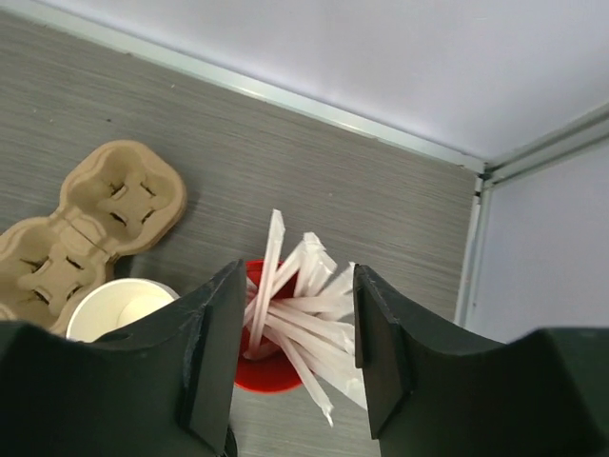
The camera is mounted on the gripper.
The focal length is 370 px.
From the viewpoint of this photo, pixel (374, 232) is 492 mm away.
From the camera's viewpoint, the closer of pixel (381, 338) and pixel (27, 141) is pixel (381, 338).
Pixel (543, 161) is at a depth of 481 mm.
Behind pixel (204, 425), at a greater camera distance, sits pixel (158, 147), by 368 mm.
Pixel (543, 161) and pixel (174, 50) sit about 506 mm from each other.
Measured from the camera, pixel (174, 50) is 489 mm away.
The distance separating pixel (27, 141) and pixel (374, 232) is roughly 430 mm.
